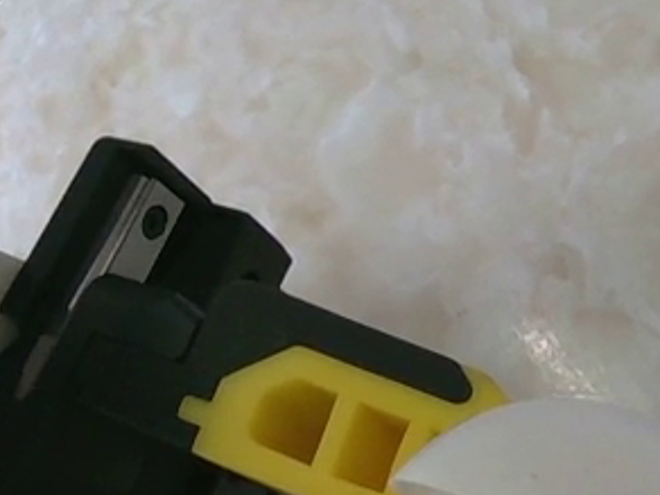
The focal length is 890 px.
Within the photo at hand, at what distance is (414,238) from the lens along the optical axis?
0.357 m

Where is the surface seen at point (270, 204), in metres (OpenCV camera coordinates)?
(-0.025, -0.019, 0.399)

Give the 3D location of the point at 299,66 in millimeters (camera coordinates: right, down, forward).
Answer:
(-13, -85, 422)

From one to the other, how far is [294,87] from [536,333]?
0.563 feet

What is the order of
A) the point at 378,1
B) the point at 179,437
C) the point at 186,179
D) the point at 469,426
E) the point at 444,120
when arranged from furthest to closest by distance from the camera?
the point at 378,1 > the point at 444,120 > the point at 186,179 > the point at 179,437 > the point at 469,426

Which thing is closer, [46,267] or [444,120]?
[46,267]

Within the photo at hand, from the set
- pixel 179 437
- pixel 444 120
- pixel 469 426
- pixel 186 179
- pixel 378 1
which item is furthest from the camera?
pixel 378 1

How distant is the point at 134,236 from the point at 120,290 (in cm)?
1.7

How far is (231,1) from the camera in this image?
0.461 m

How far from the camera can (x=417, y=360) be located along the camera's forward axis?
0.125 m

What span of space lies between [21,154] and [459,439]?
43.2 cm

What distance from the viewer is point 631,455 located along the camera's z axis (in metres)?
0.096

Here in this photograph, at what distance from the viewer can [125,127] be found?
46.1 centimetres

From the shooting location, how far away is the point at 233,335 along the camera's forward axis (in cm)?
12.9

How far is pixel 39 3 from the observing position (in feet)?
1.758

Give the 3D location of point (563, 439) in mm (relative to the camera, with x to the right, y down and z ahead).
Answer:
(26, 22, 98)

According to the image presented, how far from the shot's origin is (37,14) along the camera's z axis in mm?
532

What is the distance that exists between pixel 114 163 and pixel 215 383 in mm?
45

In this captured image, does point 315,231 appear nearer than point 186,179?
No

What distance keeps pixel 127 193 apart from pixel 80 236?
1.0cm

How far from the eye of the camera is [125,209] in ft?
0.494

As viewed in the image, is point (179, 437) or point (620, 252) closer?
point (179, 437)

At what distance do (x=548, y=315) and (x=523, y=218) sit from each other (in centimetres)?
4.1
